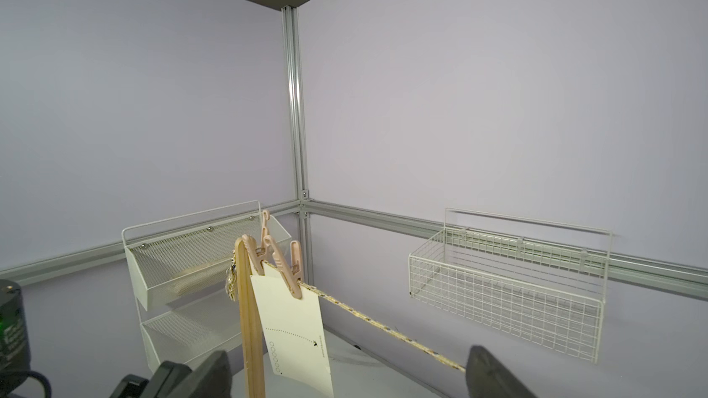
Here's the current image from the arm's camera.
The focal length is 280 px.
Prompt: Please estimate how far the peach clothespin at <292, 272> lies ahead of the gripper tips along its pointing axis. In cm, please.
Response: 18.3cm.

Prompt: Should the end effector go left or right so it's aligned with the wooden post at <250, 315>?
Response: Left.

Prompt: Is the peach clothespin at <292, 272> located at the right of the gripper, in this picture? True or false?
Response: False.

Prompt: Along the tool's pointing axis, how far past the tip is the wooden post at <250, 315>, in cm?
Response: 24.7cm.

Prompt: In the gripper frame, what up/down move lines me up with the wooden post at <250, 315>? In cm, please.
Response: Down by 24.5cm.

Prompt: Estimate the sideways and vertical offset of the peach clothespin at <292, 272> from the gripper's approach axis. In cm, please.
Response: Left by 6.0cm and down by 11.5cm.

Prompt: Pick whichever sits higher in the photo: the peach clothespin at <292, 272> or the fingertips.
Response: The peach clothespin at <292, 272>.

